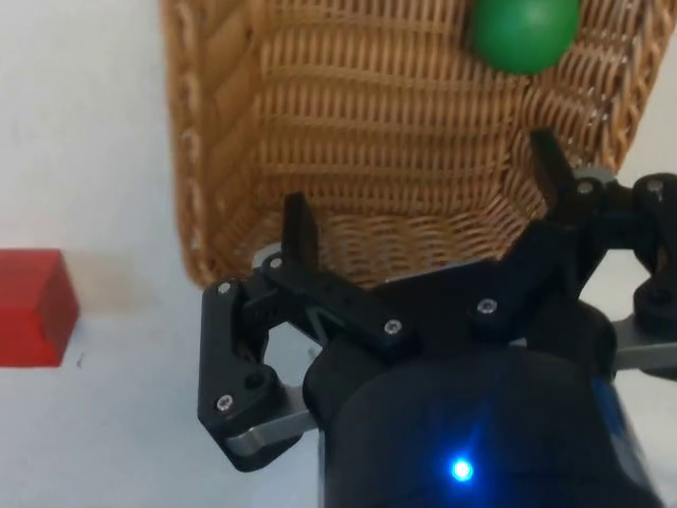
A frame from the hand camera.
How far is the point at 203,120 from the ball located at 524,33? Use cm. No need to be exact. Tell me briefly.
It comes to 13 cm.
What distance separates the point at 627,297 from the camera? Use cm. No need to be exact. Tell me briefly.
Roughly 42 cm from the viewpoint.
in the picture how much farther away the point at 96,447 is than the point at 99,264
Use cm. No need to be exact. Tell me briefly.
Estimated 12 cm.
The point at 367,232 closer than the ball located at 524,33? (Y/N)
N
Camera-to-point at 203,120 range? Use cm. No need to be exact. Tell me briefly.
The depth is 26 cm.
